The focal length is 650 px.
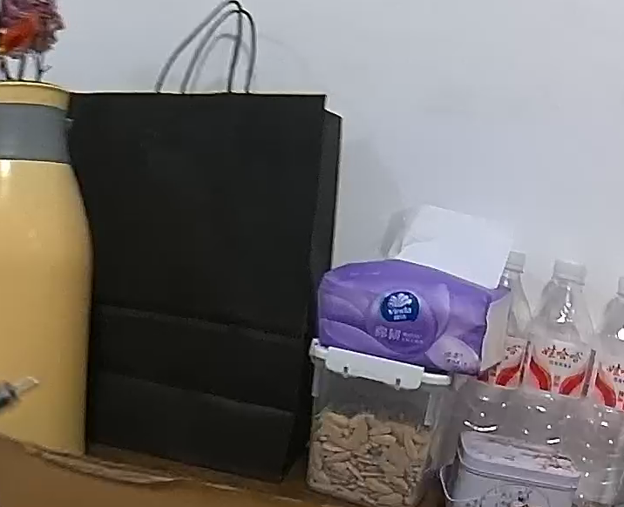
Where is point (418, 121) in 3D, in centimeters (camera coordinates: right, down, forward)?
(10.5, -13.1, 62.2)

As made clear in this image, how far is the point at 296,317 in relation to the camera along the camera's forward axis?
52.8 cm

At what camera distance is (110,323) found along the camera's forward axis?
22.30 inches

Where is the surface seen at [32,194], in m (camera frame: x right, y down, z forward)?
(-0.202, -0.051, 0.449)

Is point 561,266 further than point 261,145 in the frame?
Yes

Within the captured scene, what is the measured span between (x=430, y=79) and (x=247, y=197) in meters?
0.229

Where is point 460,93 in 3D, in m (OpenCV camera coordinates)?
(0.147, -0.160, 0.614)

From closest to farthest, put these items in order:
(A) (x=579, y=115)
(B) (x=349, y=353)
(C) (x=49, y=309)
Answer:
(C) (x=49, y=309)
(B) (x=349, y=353)
(A) (x=579, y=115)

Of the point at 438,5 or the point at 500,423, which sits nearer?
the point at 500,423

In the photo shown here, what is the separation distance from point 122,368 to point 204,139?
218mm

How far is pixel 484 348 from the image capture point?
466 millimetres

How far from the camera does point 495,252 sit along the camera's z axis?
0.537 metres

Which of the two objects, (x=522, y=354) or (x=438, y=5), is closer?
(x=522, y=354)

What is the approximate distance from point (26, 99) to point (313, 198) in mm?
235

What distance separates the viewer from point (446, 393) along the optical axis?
48.6 cm

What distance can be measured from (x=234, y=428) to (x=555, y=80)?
45.3 cm

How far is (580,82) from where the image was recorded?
59.2cm

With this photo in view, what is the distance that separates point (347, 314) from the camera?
0.506 meters

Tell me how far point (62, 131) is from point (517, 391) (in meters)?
0.445

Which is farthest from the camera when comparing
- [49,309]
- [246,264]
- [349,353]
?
[246,264]

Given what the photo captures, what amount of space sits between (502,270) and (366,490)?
214 millimetres

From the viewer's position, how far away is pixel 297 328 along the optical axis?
527 mm

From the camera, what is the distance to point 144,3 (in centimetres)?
66.8
